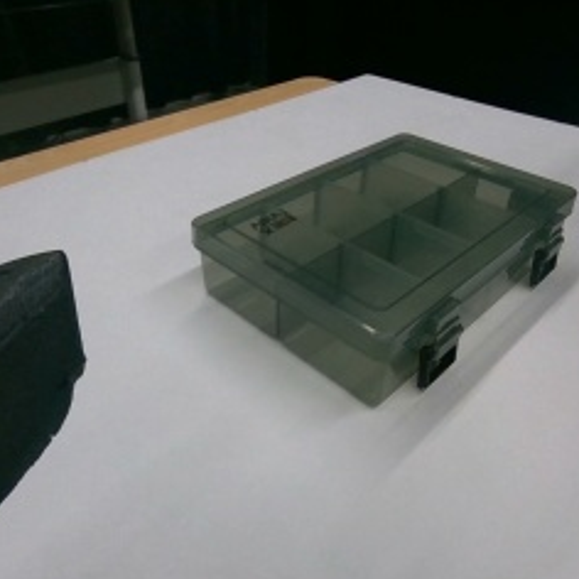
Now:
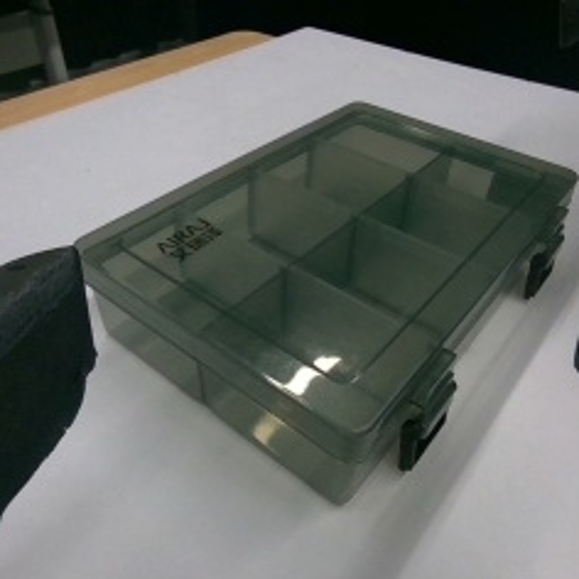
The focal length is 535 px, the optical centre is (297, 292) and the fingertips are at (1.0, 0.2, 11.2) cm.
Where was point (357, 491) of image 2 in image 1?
[387, 398]
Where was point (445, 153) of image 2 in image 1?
[471, 173]
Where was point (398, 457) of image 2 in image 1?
[417, 377]
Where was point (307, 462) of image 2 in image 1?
[355, 378]
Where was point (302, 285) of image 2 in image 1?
[353, 255]
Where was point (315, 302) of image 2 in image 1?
[361, 266]
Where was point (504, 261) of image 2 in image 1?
[504, 246]
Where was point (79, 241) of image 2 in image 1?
[195, 220]
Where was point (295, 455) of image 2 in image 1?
[346, 371]
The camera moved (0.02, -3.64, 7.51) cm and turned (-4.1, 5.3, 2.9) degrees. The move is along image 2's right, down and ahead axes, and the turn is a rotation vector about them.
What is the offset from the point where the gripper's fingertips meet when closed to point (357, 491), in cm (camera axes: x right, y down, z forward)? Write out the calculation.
Same point in image 1: (387, 398)
Lens distortion: small
Corrected for the turn = (387, 398) rotated by (4.1, -5.3, -2.9) degrees = (340, 354)
Shift in y = 354 − 491 = -137 px
Pixels from centre = 354 − 292 = 62 px
Depth = (focal length × move down − pixels from centre × move ahead) / shift = (535 × (-3.64) − 62 × 7.51) / (-137) = (-1947.4 − 465.62) / (-137) = -2413.02 / (-137) = 17.6 cm
Right of the camera = (x − centre x) × depth / focal length = (357 − 297) × 17.6 / 535 = 2.0 cm
Down from the camera = (y − centre y) × depth / focal length = (491 − 292) × 17.6 / 535 = 6.5 cm
Offset = (right, down, depth) − fingertips = (2.0, 6.5, 17.6) − (1.0, 0.2, 11.2) = (1.0, 6.3, 6.4) cm
Between the fingers? no
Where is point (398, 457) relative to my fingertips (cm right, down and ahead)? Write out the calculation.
Same point in image 1: (417, 377)
Lens distortion: small
Corrected for the turn = (417, 377) rotated by (4.1, -5.3, -2.9) degrees = (368, 332)
Shift in y = 332 − 457 = -125 px
Pixels from centre = 332 − 292 = 40 px
Depth = (focal length × move down − pixels from centre × move ahead) / shift = (535 × (-3.64) − 40 × 7.51) / (-125) = (-1947.4 − 300.4) / (-125) = -2247.8 / (-125) = 18.0 cm
Right of the camera = (x − centre x) × depth / focal length = (398 − 297) × 18.0 / 535 = 3.4 cm
Down from the camera = (y − centre y) × depth / focal length = (457 − 292) × 18.0 / 535 = 5.6 cm
Offset = (right, down, depth) − fingertips = (3.4, 5.6, 18.0) − (1.0, 0.2, 11.2) = (2.4, 5.4, 6.8) cm
Between the fingers? no
